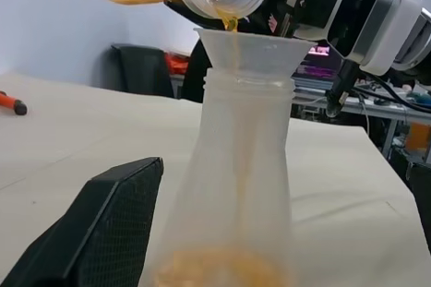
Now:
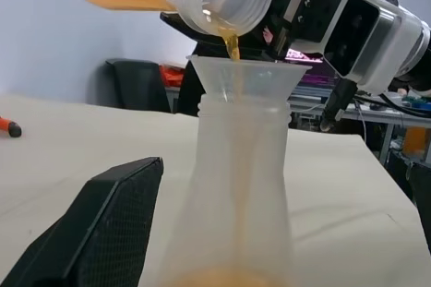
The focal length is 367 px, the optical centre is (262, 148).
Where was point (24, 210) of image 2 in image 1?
[27, 184]
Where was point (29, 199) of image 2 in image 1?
[32, 174]
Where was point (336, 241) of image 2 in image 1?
[335, 225]
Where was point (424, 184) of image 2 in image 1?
on the gripper
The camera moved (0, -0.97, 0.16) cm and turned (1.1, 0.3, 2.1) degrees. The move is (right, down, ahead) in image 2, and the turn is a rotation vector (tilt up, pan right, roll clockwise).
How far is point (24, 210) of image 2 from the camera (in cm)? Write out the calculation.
In image 1: (27, 184)
Lens distortion: too large to triangulate
Depth by eye ≈ 33.7 cm
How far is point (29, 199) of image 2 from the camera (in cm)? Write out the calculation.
In image 1: (32, 174)
Lens distortion: too large to triangulate
Depth by eye ≈ 35.8 cm
